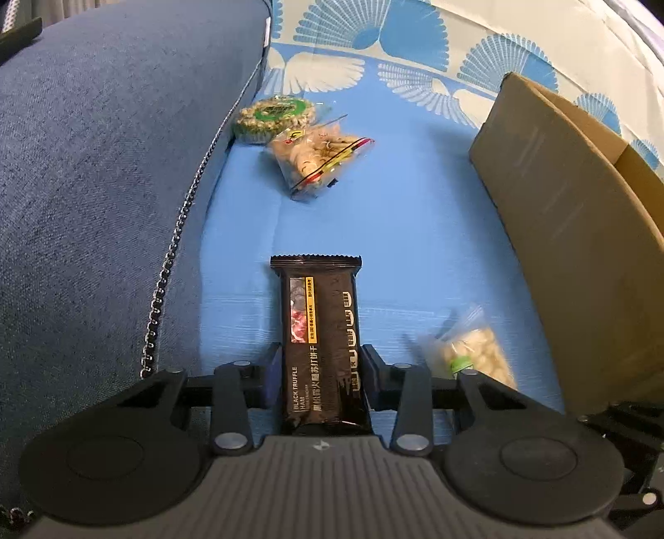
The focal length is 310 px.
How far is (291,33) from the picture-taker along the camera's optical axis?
39.1 centimetres

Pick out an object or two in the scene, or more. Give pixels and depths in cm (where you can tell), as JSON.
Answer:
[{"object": "clear snack bag", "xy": [319, 157]}, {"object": "black snack bar", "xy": [317, 307], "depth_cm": 15.9}, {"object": "blue patterned cloth", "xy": [394, 228], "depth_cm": 24.0}, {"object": "dark blue cushion", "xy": [103, 186], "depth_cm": 8.9}, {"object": "round green pack", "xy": [273, 116], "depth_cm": 27.7}]

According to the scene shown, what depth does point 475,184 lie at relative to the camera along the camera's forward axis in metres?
0.30

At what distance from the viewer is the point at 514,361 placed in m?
0.18

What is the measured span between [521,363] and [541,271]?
0.273 feet

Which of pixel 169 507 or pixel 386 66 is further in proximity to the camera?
pixel 386 66

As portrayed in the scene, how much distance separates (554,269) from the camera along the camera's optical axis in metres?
0.20

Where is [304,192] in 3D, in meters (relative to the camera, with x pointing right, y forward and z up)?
(-0.015, 0.233, 0.066)

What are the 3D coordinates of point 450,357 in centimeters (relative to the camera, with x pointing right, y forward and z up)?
(6.7, 15.1, -4.3)

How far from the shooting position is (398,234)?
0.24 meters

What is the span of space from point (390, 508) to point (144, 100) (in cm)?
16.7

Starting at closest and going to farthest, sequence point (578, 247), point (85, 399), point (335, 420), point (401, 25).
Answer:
1. point (85, 399)
2. point (335, 420)
3. point (578, 247)
4. point (401, 25)

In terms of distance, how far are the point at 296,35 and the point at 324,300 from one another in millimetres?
477

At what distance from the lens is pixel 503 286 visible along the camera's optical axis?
0.729 ft

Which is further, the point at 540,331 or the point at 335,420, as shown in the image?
the point at 540,331

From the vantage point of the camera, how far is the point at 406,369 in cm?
10.2

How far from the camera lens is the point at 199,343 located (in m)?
0.17

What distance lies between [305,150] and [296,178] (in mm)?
23
